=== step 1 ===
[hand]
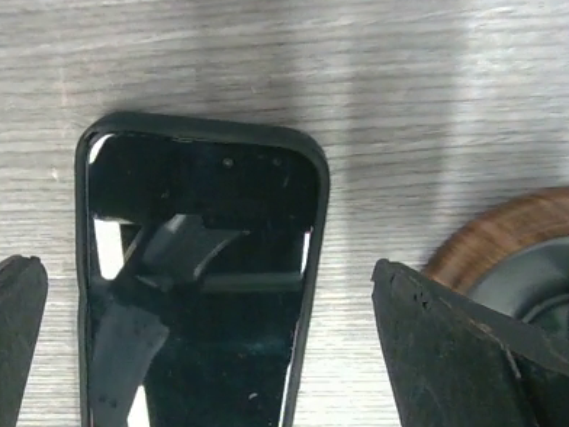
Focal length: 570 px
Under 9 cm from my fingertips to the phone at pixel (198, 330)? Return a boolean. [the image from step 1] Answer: True
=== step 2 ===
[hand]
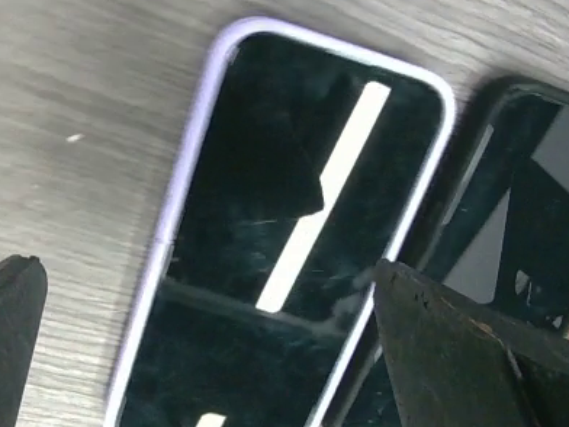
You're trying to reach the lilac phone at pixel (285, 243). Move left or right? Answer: Right.
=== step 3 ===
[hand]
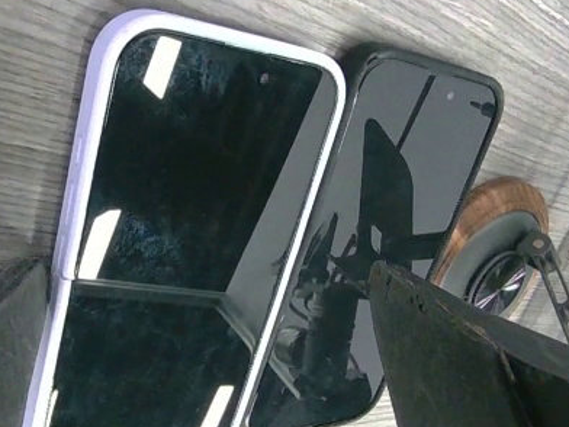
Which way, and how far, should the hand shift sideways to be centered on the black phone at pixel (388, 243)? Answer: 6.5 cm to the right.
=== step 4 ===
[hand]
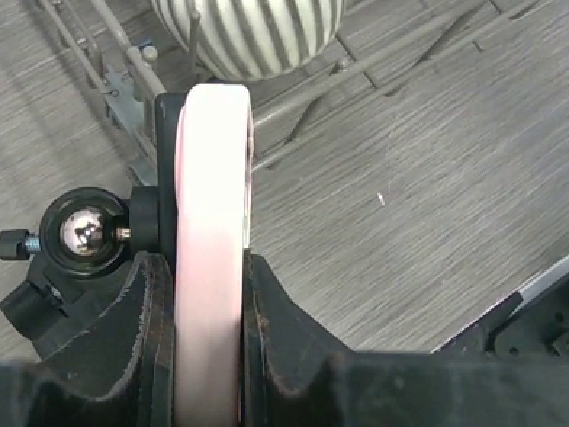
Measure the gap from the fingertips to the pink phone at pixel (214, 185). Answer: ~4.8 cm.
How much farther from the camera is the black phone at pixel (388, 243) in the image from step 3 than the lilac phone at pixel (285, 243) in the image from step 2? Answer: 3.0 cm.
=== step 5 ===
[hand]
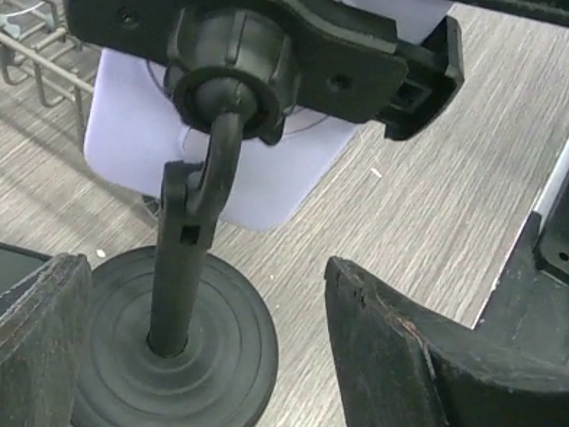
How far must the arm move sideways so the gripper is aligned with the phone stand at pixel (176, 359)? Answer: 1.7 cm to the left.
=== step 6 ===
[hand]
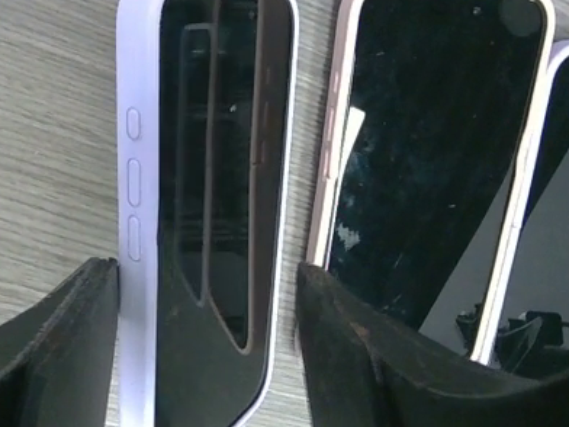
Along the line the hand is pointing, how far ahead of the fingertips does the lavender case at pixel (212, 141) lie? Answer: ~3.2 cm.
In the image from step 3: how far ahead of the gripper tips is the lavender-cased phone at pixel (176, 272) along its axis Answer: ~0.7 cm.
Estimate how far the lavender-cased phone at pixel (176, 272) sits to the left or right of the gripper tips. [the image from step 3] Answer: 0.9 cm to the left.
